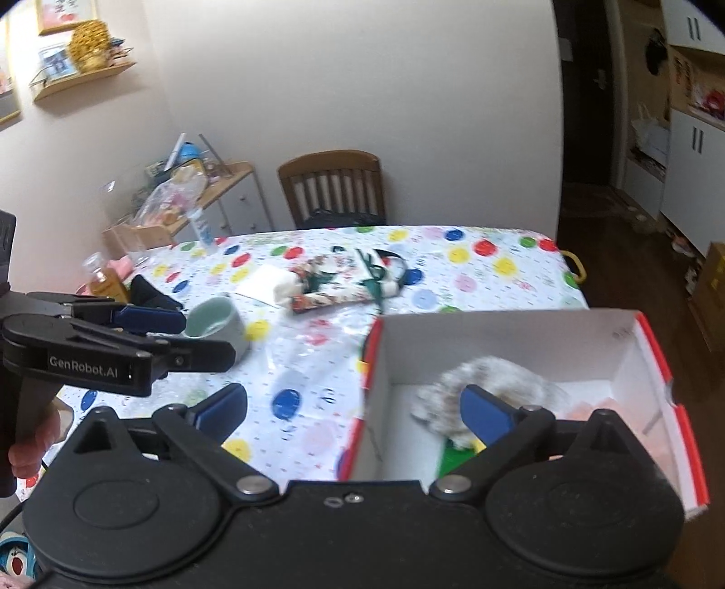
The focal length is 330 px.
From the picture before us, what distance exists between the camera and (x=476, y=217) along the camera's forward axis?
131.6cm

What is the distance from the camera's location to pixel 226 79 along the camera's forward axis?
109.4 cm

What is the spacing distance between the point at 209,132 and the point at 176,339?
1.476m

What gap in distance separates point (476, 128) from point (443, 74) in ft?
0.785

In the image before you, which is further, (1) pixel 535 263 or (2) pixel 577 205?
(2) pixel 577 205

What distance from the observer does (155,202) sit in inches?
38.28

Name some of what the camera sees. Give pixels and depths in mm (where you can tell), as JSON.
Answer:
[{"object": "red-and-white cardboard box", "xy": [498, 335], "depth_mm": 312}, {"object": "fluffy grey-white cloth", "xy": [512, 376], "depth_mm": 265}, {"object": "pale green mug", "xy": [217, 324]}, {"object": "green sponge", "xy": [453, 461]}]

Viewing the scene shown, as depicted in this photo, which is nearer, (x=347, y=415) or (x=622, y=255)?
(x=347, y=415)

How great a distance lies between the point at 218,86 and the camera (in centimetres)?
111.6

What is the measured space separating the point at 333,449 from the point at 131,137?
1412 millimetres

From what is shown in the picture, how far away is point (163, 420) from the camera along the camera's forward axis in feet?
0.240

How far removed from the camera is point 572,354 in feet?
1.007

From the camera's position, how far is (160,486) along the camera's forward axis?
0.153 ft

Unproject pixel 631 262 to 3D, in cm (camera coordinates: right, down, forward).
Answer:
(170.4, -28.8, 155.5)

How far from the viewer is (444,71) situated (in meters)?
0.962

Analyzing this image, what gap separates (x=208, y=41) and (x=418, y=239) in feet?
4.190

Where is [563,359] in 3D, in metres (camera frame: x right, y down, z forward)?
(0.225, 0.055, 0.314)
